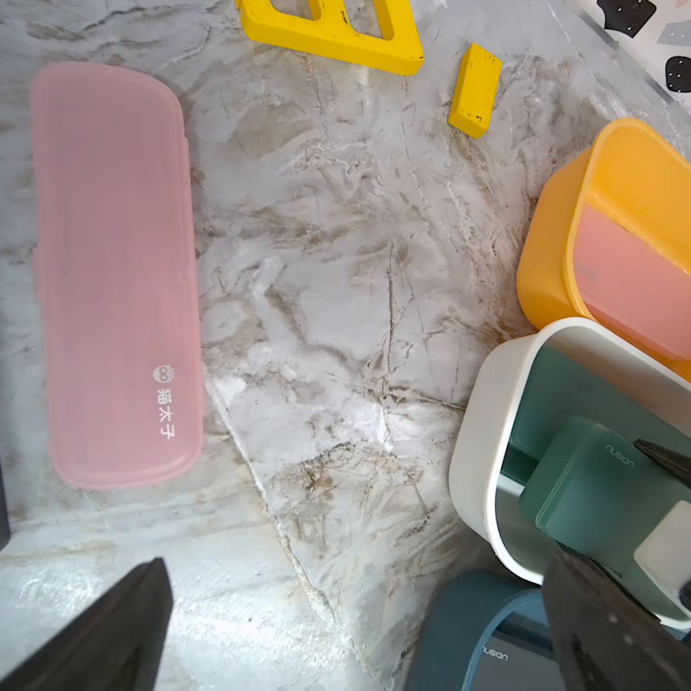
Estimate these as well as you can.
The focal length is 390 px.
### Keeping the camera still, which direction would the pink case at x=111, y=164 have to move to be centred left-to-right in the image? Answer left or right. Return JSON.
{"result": "right"}

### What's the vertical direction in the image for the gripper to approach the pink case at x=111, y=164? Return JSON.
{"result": "up"}

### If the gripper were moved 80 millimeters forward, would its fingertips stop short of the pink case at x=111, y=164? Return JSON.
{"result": true}

